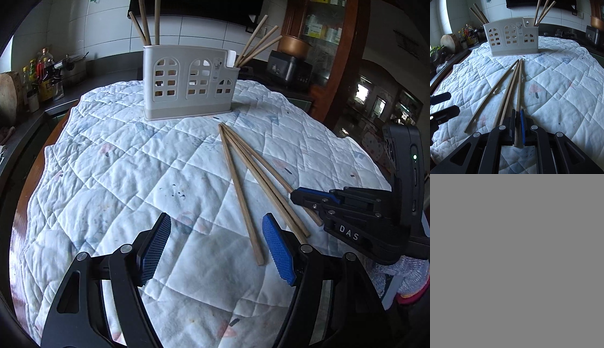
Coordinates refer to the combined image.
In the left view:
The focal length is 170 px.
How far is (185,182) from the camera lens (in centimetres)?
19.0

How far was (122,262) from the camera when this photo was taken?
0.199 ft

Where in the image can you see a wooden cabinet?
(323,32)

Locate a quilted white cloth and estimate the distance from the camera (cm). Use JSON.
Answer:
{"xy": [135, 174], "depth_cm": 18.7}

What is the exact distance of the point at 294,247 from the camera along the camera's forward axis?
0.076 metres

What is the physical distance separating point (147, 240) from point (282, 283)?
125 millimetres

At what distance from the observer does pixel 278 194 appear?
0.633 feet

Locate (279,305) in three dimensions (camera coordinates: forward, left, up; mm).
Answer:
(103, -56, -117)

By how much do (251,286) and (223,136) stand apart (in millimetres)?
217

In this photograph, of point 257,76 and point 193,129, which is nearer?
point 193,129

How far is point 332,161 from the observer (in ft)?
0.968

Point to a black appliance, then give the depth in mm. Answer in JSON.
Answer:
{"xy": [290, 68], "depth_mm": 815}

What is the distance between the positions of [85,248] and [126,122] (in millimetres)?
243

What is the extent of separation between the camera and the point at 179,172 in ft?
0.660

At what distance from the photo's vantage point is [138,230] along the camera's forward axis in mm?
138

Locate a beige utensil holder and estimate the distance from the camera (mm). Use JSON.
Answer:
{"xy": [188, 83], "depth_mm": 263}

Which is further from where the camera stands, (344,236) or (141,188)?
(141,188)

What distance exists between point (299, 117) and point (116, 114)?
0.485 meters

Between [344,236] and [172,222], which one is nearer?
[344,236]

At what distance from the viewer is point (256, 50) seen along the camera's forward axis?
0.259m

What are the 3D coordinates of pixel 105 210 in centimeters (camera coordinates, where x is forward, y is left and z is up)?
(14.4, 11.9, -4.0)
